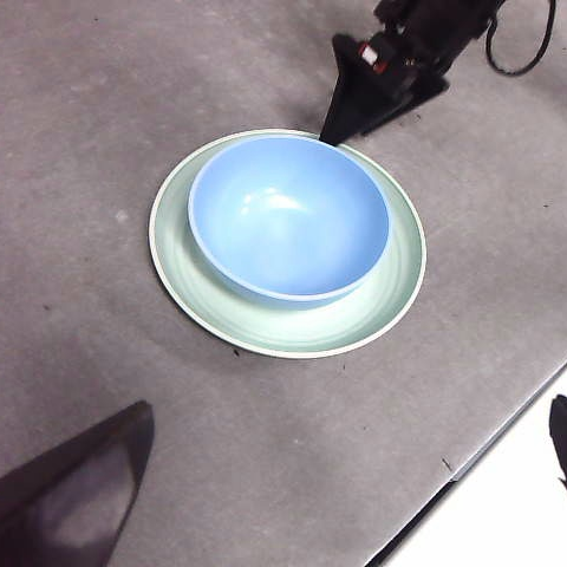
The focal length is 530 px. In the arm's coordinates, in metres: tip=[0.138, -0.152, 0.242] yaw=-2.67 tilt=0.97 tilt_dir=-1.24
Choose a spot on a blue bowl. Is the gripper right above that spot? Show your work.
Blue bowl: pixel (291, 217)
Where the gripper would land: (281, 555)
Error right in the picture ≈ -0.010 m
Error up in the picture ≈ 0.238 m
Picture right, in the arm's axes = (cos(yaw), sin(yaw)) = (cos(-2.67), sin(-2.67)) = (-0.891, -0.454)
Picture up, in the arm's axes = (-sin(yaw), cos(yaw)) = (0.454, -0.891)
Move = error right × picture right + error up × picture up = -0.010 × (-0.891, -0.454) + 0.238 × (0.454, -0.891) = (0.117, -0.208) m
New position = tip + move = (0.138, -0.152) + (0.117, -0.208) = (0.255, -0.360) m
Distance to move = √(0.117² + (-0.208)²) = 0.239 m
Lined up (within 0.02 m)? 0.239 ≥ 0.02, so no
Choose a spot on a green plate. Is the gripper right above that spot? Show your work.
Green plate: pixel (338, 327)
Where the gripper would land: (281, 555)
Error right in the picture ≈ 0.030 m
Error up in the picture ≈ 0.146 m
Picture right, in the arm's axes = (cos(yaw), sin(yaw)) = (cos(-2.67), sin(-2.67)) = (-0.891, -0.454)
Picture up, in the arm's axes = (-sin(yaw), cos(yaw)) = (0.454, -0.891)
Move = error right × picture right + error up × picture up = 0.030 × (-0.891, -0.454) + 0.146 × (0.454, -0.891) = (0.040, -0.144) m
New position = tip + move = (0.138, -0.152) + (0.040, -0.144) = (0.178, -0.296) m
Distance to move = √(0.040² + (-0.144)²) = 0.149 m
Lined up (within 0.02 m)? 0.149 ≥ 0.02, so no
